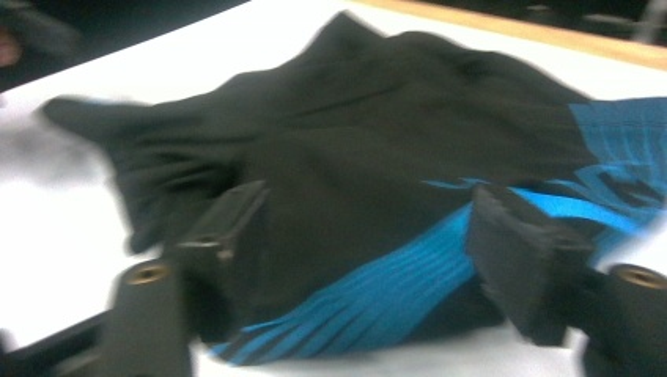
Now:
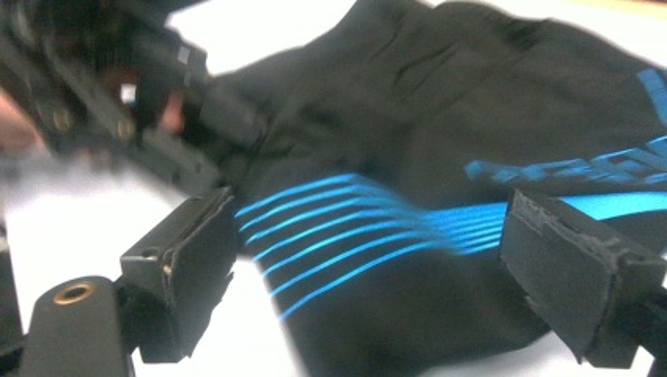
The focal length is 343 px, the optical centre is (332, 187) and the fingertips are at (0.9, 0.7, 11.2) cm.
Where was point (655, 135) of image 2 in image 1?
[584, 163]
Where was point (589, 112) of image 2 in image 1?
[527, 141]
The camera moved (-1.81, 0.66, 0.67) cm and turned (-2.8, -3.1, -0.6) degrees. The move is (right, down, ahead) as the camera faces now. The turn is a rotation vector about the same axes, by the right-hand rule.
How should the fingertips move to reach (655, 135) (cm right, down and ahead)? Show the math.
Match in image 1: (584, 163)
Lens distortion: small
Without the rotation = (584, 163) rotated by (2.8, 3.1, 0.6) degrees = (615, 148)
Shift in x = 615 - 655 = -40 px
Pixels from centre = 615 - 332 = 283 px
Depth = (focal length × move right - pixels from centre × move ahead) / shift = (343 × (-1.81) - 283 × 0.67) / (-40) = (-620.83 - 189.61) / (-40) = -810.44 / (-40) = 20.3 cm
Right of the camera = (x - centre x) × depth / focal length = (655 - 332) × 20.3 / 343 = 19.1 cm
Down from the camera = (y - centre y) × depth / focal length = (135 - 187) × 20.3 / 343 = -3.1 cm
Offset = (right, down, depth) - fingertips = (19.1, -3.1, 20.3) - (0.9, 0.7, 11.2) = (18.2, -3.8, 9.1) cm
Would the fingertips close on that exact spot? no
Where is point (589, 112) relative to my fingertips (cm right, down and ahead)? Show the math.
Match in image 1: (527, 141)
Lens distortion: small
Without the rotation = (527, 141) rotated by (2.8, 3.1, 0.6) degrees = (555, 124)
Shift in x = 555 - 589 = -34 px
Pixels from centre = 555 - 332 = 223 px
Depth = (focal length × move right - pixels from centre × move ahead) / shift = (343 × (-1.81) - 223 × 0.67) / (-34) = (-620.83 - 149.41) / (-34) = -770.24 / (-34) = 22.7 cm
Right of the camera ≈ 17.2 cm
Down from the camera ≈ -5.1 cm
Offset = (right, down, depth) - fingertips = (17.2, -5.1, 22.7) - (0.9, 0.7, 11.2) = (16.3, -5.8, 11.5) cm
Would the fingertips close on that exact spot? no
